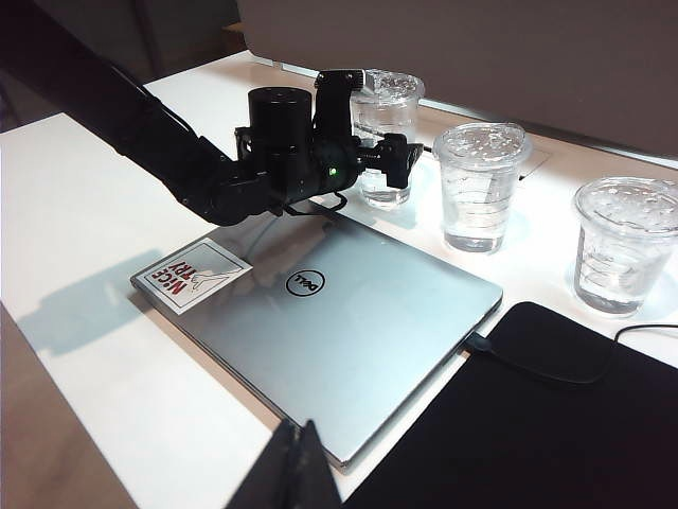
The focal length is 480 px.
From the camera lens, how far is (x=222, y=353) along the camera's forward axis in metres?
0.434

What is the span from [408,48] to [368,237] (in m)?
0.442

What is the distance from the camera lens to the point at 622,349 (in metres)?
0.416

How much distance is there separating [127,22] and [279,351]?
2.553 meters

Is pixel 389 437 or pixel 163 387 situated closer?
pixel 389 437

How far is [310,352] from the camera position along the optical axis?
0.424 meters

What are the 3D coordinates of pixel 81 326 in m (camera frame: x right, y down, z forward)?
(-0.273, 0.075, 0.500)

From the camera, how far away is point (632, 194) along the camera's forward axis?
0.420 metres

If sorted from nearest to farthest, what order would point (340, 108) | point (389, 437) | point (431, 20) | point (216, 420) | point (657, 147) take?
point (389, 437)
point (216, 420)
point (340, 108)
point (657, 147)
point (431, 20)

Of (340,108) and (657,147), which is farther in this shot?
(657,147)

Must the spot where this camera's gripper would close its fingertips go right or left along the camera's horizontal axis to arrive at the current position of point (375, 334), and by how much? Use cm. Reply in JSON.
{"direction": "right", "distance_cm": 3.6}

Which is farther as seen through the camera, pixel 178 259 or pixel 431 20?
pixel 431 20

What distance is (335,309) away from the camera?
0.464 m

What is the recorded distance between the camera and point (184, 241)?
606 mm

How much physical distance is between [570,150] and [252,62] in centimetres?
80.1

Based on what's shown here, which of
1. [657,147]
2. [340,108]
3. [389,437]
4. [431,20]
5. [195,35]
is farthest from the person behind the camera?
[195,35]

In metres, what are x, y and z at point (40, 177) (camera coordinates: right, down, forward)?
(-0.492, -0.122, 0.783)

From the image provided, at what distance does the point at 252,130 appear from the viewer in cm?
45.6

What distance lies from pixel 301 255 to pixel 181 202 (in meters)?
0.147

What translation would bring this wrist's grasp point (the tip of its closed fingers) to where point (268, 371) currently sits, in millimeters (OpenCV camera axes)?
(-57, 64, 317)

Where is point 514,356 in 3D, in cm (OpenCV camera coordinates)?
(14.6, 9.0, 41.8)

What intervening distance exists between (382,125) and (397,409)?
0.327 metres

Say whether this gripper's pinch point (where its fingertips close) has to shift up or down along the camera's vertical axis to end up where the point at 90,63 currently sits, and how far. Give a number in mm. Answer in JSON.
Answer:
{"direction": "up", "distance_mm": 176}

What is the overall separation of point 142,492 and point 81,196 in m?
0.508

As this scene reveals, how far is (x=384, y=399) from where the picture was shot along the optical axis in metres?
0.383

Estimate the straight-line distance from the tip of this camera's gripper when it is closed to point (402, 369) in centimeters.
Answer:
31.8

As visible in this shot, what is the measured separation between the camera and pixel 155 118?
1.279ft
